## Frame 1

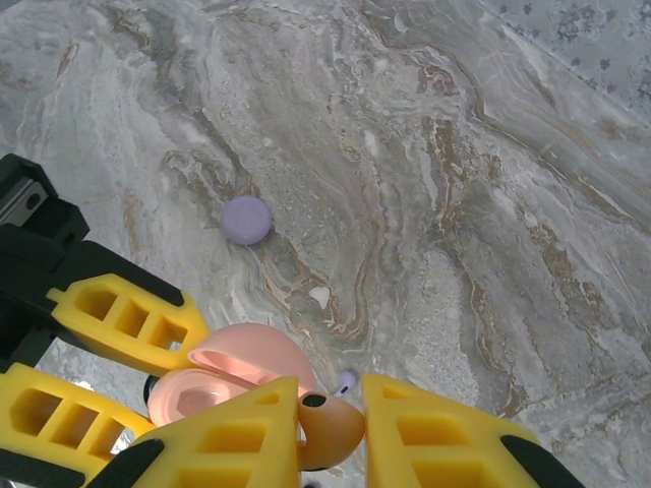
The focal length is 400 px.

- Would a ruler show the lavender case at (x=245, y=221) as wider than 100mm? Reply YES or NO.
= NO
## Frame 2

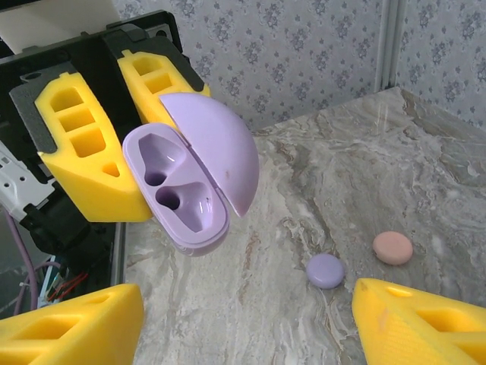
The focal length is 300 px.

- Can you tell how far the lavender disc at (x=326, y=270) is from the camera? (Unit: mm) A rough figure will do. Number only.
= 392
